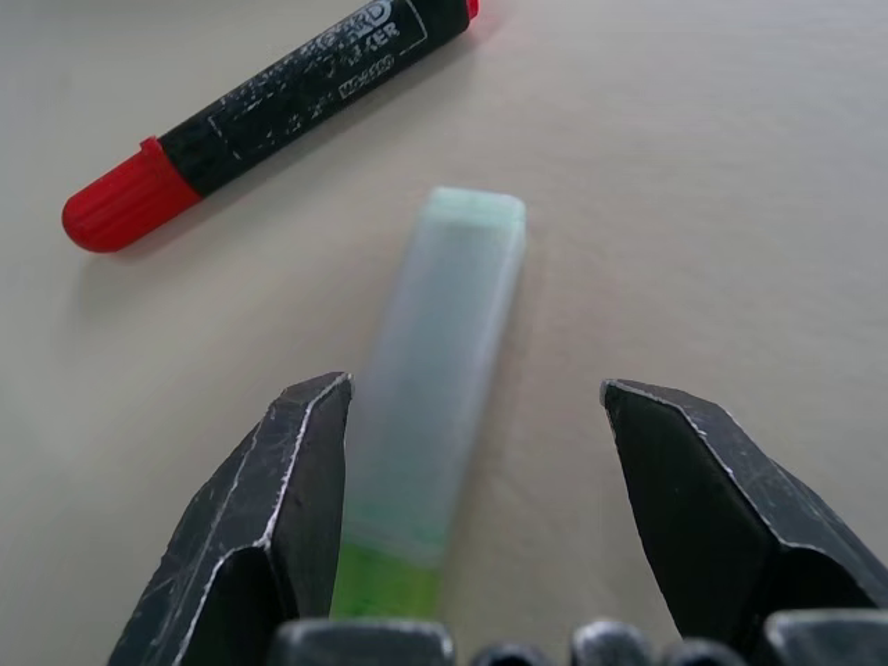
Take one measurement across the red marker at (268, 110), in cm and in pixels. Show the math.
Actual span ≈ 1.9 cm
Opposite edges: (250, 81), (288, 142)
Span in the image = sqrt((288 - 250)^2 + (142 - 81)^2) = 72 px
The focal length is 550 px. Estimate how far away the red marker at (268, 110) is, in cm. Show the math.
Distance = focal length * actual span / span in the image = 550 * 1.9 / 72 = 14.5 cm
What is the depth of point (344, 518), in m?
0.103
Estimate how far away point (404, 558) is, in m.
0.101
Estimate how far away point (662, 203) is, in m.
0.123
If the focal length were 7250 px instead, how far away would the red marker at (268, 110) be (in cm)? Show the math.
Distance = focal length * actual span / span in the image = 7250 * 1.9 / 72 = 191.3 cm
